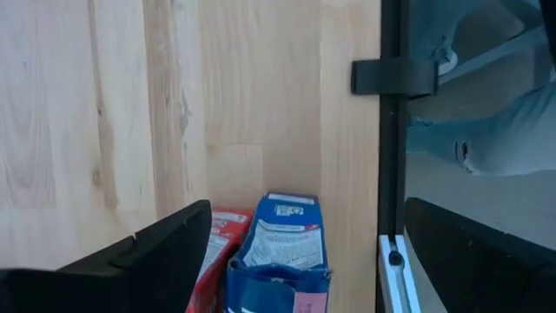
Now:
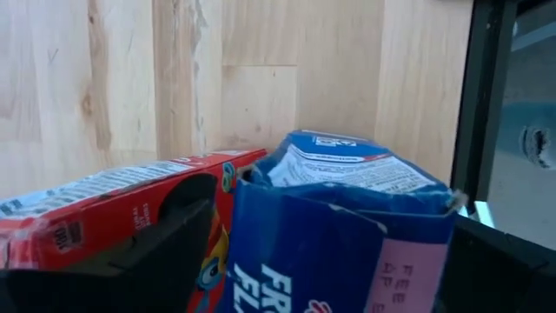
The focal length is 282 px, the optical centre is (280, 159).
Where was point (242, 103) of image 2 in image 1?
[222, 173]
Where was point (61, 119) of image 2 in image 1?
[74, 188]
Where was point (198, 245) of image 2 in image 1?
on the gripper
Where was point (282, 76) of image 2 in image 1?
[251, 152]
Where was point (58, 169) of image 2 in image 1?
[71, 229]
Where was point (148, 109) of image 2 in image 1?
[148, 178]
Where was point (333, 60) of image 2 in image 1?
[287, 140]
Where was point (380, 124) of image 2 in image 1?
[324, 185]
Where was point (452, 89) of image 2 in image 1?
[371, 159]
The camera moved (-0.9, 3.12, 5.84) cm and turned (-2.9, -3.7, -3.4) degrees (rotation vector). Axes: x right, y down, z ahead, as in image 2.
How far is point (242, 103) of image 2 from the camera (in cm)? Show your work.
In image 1: (222, 173)
Lens distortion: small
With the camera's turn undone = (222, 173) rotated by (2.9, 3.7, 3.4) degrees = (241, 156)
Parallax in y = 156 − 103 = 53 px
Pixels from centre = 156 − 159 = -3 px
Depth = (focal length × move down − pixels from centre × move ahead) / parallax = (282 × 3.12 − (-3) × 5.84) / 53 = (879.84 − (-17.52)) / 53 = 897.36 / 53 = 16.9 cm
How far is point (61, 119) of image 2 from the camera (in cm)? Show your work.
In image 1: (74, 188)
Lens distortion: small
With the camera's turn undone = (74, 188) rotated by (2.9, 3.7, 3.4) degrees = (100, 162)
Parallax in y = 162 − 119 = 43 px
Pixels from centre = 162 − 159 = 3 px
Depth = (focal length × move down − pixels from centre × move ahead) / parallax = (282 × 3.12 − 3 × 5.84) / 43 = (879.84 − 17.52) / 43 = 862.32 / 43 = 20.1 cm
